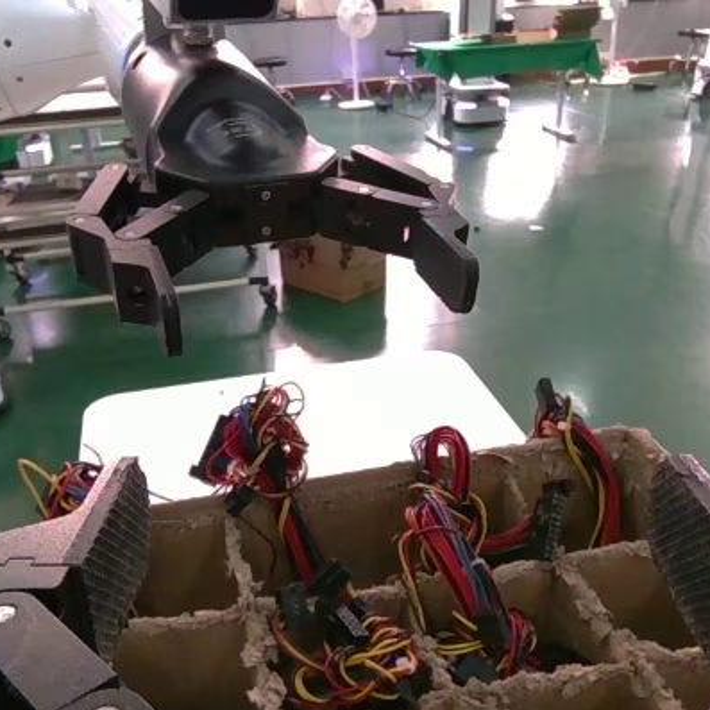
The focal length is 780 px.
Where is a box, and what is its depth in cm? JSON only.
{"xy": [335, 269], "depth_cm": 334.8}
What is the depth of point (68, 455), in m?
2.49
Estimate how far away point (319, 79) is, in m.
7.08
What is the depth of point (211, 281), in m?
3.54
